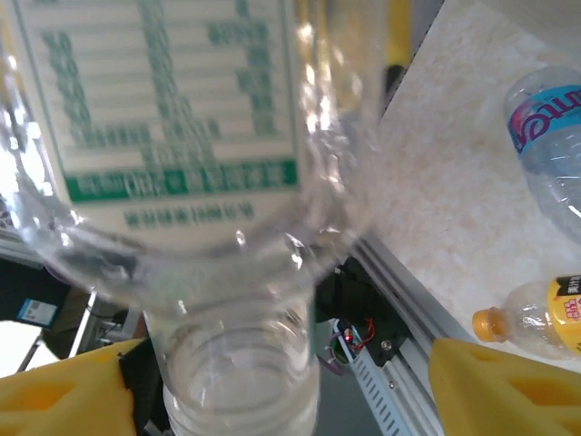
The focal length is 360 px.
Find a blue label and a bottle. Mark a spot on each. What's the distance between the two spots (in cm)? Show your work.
Blue label: at (551, 111), depth ~ 30.7 cm
Bottle: at (537, 318), depth ~ 27.4 cm
Gap across the image ~ 17.5 cm
Depth gap = 30.7 - 27.4 = 3.3 cm
Total distance = sqrt(gap across the image**2 + depth gap**2) = sqrt(17.5**2 + 3.3**2) = 17.8 cm
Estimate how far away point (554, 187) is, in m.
0.299
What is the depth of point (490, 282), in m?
0.383
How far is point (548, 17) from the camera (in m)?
0.426
